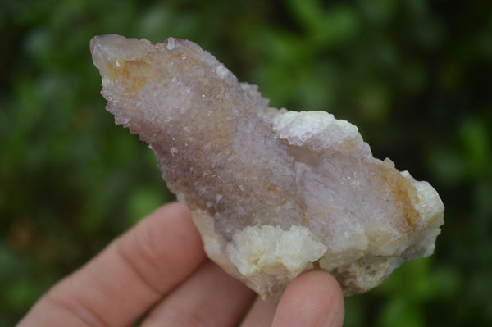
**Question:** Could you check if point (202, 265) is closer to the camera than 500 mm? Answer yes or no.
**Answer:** yes

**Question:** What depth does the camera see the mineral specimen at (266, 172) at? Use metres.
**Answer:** 0.187 m.

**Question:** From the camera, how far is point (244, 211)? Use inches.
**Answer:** About 7.5 in from the camera.

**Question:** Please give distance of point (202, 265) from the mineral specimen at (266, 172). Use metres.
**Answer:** Somewhere around 0.051 m.

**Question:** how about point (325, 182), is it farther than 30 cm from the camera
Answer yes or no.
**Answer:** no

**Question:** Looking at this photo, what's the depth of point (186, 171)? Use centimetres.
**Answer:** Point (186, 171) sits about 18.9 cm away.

